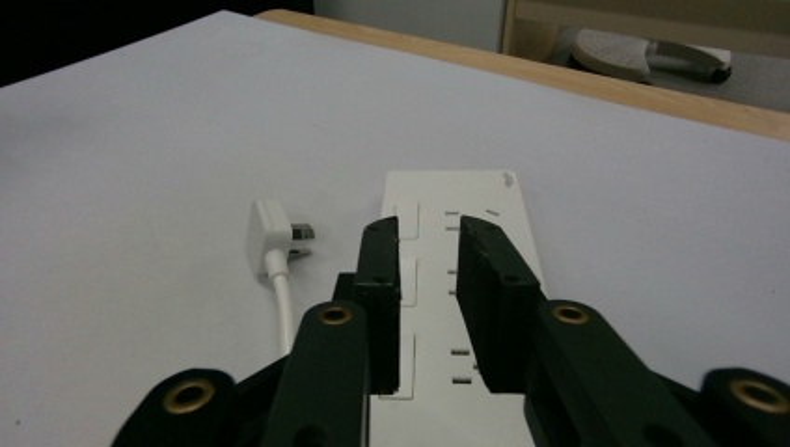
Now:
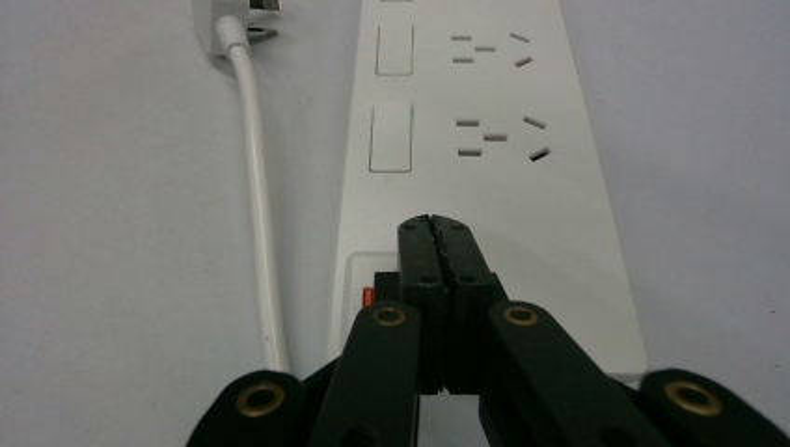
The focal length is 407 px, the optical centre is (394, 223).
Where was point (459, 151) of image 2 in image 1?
[453, 379]
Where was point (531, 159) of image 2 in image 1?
hidden
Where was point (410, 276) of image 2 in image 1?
on the gripper
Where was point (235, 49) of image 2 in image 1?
[278, 277]
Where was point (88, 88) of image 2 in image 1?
[158, 299]
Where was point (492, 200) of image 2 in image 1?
[481, 428]
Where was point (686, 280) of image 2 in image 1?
out of view
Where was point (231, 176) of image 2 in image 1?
hidden
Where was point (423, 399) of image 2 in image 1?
out of view
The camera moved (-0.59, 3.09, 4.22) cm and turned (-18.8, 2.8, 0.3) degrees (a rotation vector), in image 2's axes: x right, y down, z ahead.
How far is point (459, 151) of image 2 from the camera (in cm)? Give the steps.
Same point in image 1: (453, 379)
Lens distortion: small
Without the rotation = (453, 379) rotated by (18.8, -2.8, -0.3) degrees = (430, 238)
Disparity in y = 238 - 151 = 87 px
Pixels from centre = 238 - 223 = 15 px
Depth = (focal length · move down - pixels from centre · move ahead) / disparity = (407 · 3.09 - 15 · 4.22) / 87 = (1257.63 - 63.3) / 87 = 1194.33 / 87 = 13.7 cm
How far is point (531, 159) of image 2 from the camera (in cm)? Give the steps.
Same point in image 1: hidden, so can't triangulate
Depth ≈ 13.4 cm
